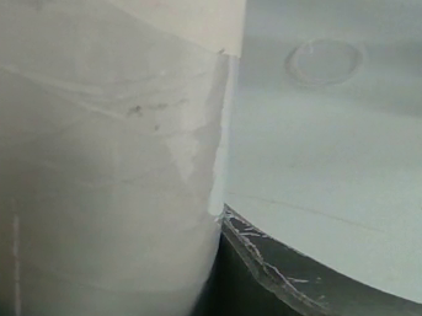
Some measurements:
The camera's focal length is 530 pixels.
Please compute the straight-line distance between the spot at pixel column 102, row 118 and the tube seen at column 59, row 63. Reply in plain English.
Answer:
About 10 millimetres apart.
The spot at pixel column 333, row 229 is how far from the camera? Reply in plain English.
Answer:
About 440 millimetres.
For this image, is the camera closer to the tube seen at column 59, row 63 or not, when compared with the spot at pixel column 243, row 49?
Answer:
Yes.
